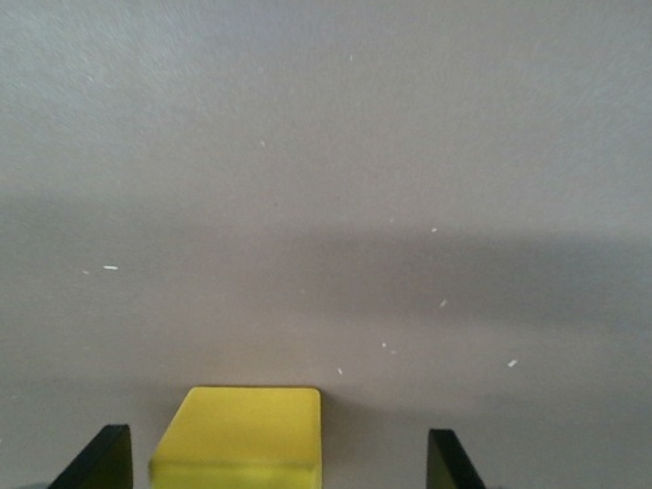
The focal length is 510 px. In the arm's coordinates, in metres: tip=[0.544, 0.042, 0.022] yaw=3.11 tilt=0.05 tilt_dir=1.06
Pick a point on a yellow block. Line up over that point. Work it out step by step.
Yellow block: at (234, 467)
Going straight down, the gripper lands at: (284, 441)
Error right in the picture ≈ -0.012 m
Error up in the picture ≈ 0.004 m
Picture right, in the arm's axes = (cos(yaw), sin(yaw)) = (cos(3.11), sin(3.11)) = (-1.000, 0.032)
Picture up, in the arm's axes = (-sin(yaw), cos(yaw)) = (-0.032, -1.000)
Move = error right × picture right + error up × picture up = -0.012 × (-1.000, 0.032) + 0.004 × (-0.032, -1.000) = (0.012, -0.004) m
New position = tip + move = (0.544, 0.042) + (0.012, -0.004) = (0.556, 0.038) m
Distance to move = √(0.012² + (-0.004)²) = 0.013 m
Lined up already (within 0.02 m)? 0.013 < 0.02, so yes
